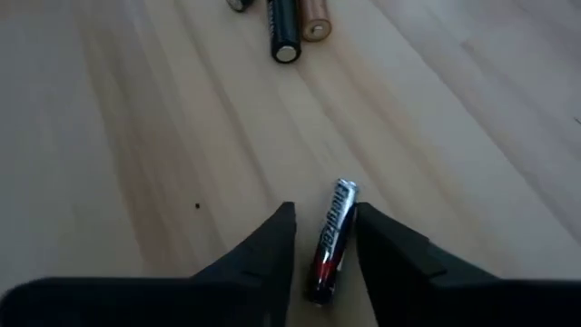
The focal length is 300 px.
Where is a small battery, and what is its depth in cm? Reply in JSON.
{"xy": [277, 23], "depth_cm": 11.7}
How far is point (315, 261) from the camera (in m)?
0.089
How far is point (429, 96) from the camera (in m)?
0.117
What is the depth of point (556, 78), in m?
0.122
